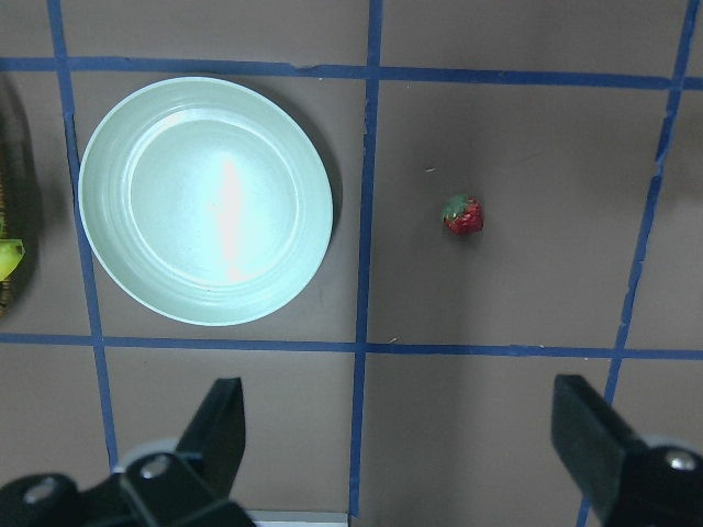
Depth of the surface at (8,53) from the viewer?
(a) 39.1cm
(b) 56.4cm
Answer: (a) 39.1cm
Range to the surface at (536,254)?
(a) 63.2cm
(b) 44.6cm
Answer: (b) 44.6cm
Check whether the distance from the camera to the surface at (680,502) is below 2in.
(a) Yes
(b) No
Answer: (b) No
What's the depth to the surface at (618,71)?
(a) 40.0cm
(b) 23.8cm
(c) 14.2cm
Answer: (a) 40.0cm
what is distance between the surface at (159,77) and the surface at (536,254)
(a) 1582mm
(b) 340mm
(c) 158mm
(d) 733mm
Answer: (b) 340mm
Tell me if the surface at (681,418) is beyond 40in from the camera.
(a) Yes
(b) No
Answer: (b) No
